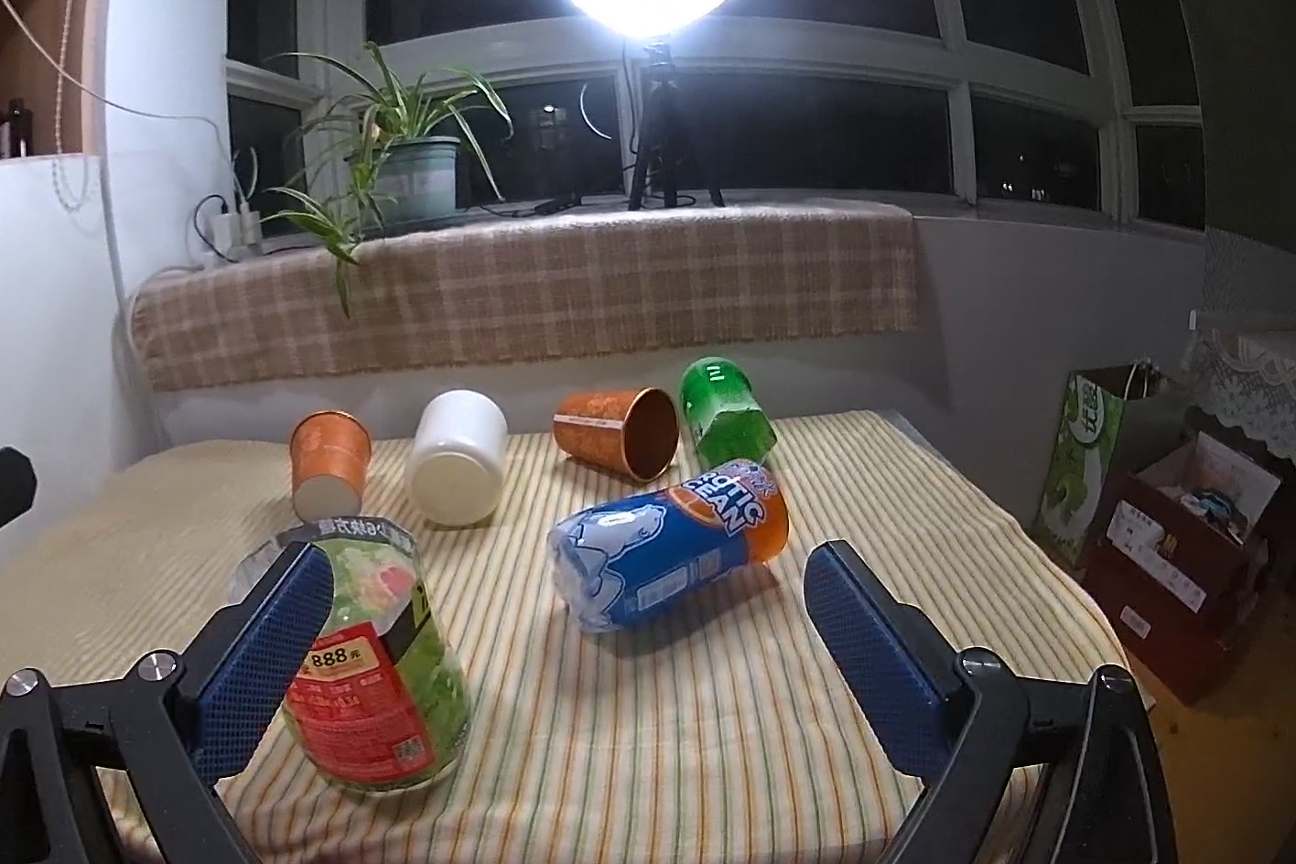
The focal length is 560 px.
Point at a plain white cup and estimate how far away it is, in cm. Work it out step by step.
Location: (454, 469)
Edge pixels: (411, 452), (502, 462)
Span in pixels = √((502 - 411)² + (462 - 452)²) = 92 px
Actual span ≈ 6.2 cm
Depth = focal length × actual span / span in pixels = 560 × 6.2 / 92 = 37.7 cm
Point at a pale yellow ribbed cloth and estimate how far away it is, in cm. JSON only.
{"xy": [683, 787], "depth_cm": 17.8}
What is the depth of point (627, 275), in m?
0.52
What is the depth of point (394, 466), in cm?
48.4
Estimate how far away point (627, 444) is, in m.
0.43
